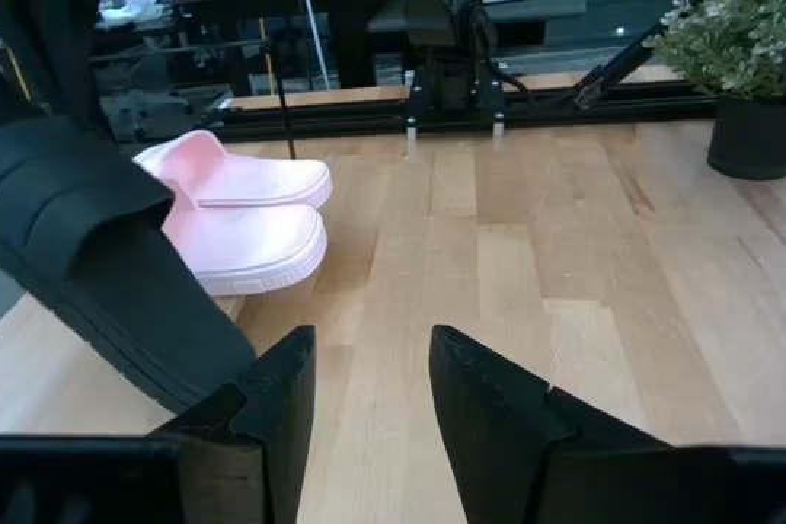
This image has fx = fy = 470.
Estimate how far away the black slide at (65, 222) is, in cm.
24.1
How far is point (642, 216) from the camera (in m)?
0.444
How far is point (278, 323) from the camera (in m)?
0.409
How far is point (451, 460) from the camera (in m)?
0.091
